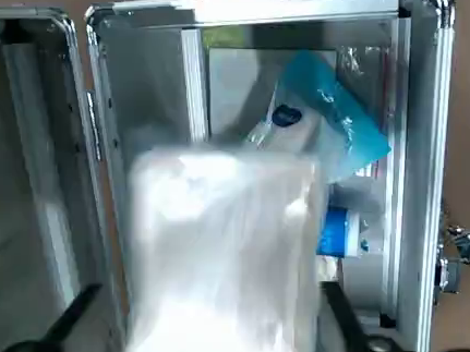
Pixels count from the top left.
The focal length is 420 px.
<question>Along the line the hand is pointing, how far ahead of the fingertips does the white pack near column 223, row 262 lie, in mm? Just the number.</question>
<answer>14</answer>
